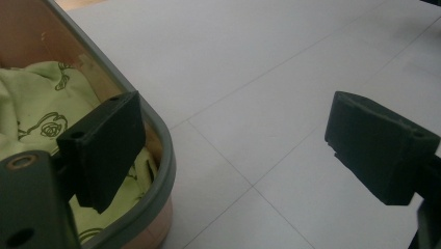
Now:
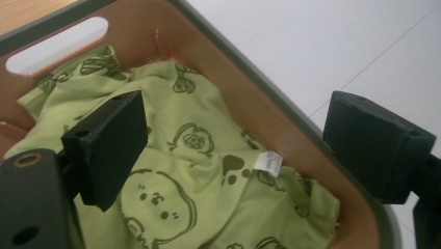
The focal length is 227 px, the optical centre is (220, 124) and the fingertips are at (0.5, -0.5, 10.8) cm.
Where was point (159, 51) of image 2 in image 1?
[48, 53]
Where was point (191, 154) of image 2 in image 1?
[42, 141]
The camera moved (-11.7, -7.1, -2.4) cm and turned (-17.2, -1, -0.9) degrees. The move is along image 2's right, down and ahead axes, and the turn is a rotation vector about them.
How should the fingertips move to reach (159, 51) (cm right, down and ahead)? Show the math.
Match in image 1: (48, 53)
Lens distortion: small
Without the rotation = (48, 53) rotated by (17.2, 1, 0.9) degrees = (29, -34)
Shift in x = 29 - 159 = -130 px
Pixels from centre = 29 - 220 = -191 px
Depth = (focal length × move right - pixels from centre × move ahead) / shift = (227 × (-11.7) - (-191) × (-2.4)) / (-130) = (-2655.9 - 458.4) / (-130) = -3114.3 / (-130) = 24.0 cm
Right of the camera = (x - centre x) × depth / focal length = (159 - 220) × 24.0 / 227 = -6.4 cm
Down from the camera = (y - centre y) × depth / focal length = (51 - 124) × 24.0 / 227 = -7.7 cm
From the fingertips = (right, down, depth) - fingertips = (-6.4, -7.7, 24.0) - (0.5, -0.5, 10.8) = (-6.9, -7.2, 13.2) cm
Would the fingertips close on that exact spot? no
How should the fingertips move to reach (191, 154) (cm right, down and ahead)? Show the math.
Match in image 1: (42, 141)
Lens distortion: small
Without the rotation = (42, 141) rotated by (17.2, 1, 0.9) degrees = (44, 69)
Shift in x = 44 - 191 = -147 px
Pixels from centre = 44 - 220 = -176 px
Depth = (focal length × move right - pixels from centre × move ahead) / shift = (227 × (-11.7) - (-176) × (-2.4)) / (-147) = (-2655.9 - 422.4) / (-147) = -3078.3 / (-147) = 20.9 cm
Right of the camera = (x - centre x) × depth / focal length = (191 - 220) × 20.9 / 227 = -2.7 cm
Down from the camera = (y - centre y) × depth / focal length = (154 - 124) × 20.9 / 227 = 2.8 cm
From the fingertips = (right, down, depth) - fingertips = (-2.7, 2.8, 20.9) - (0.5, -0.5, 10.8) = (-3.2, 3.3, 10.1) cm
Would the fingertips close on that exact spot? no
